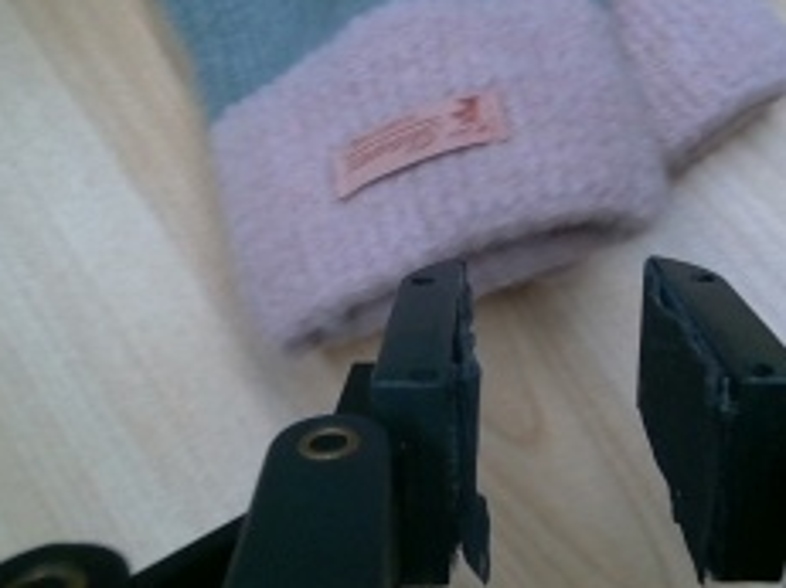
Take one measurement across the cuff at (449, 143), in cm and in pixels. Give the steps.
Actual span ≈ 8.3 cm
Endpoints: (225, 216), (629, 85)
Span in the image = √((629 - 225)² + (216 - 85)²) = 425 px
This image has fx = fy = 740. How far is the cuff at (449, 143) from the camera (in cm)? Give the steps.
Depth = focal length · actual span / span in the image = 740 · 8.3 / 425 = 14.5 cm
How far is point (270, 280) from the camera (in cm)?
14.0
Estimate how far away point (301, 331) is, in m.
0.137
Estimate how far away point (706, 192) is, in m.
0.163
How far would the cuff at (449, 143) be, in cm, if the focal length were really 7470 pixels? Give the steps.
Depth = focal length · actual span / span in the image = 7470 · 8.3 / 425 = 145.9 cm
